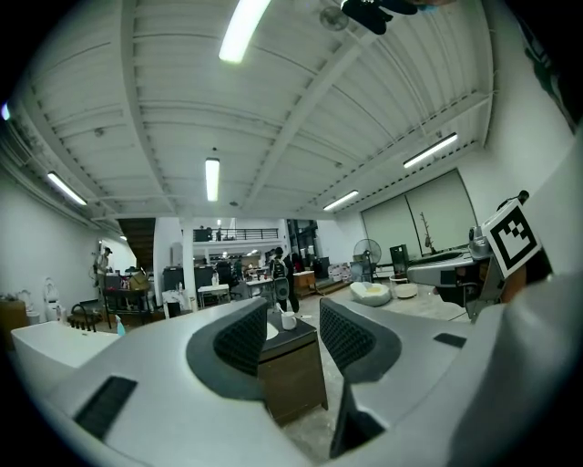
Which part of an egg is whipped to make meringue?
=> The egg white
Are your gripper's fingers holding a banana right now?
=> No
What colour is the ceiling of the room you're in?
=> White
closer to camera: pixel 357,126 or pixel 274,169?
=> Pixel 357,126.
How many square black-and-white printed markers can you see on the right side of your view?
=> One
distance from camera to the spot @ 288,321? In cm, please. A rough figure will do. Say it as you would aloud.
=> Seventy-three centimetres.
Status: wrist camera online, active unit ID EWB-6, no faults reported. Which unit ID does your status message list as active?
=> EWB-6
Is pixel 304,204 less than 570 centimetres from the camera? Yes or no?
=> Yes.
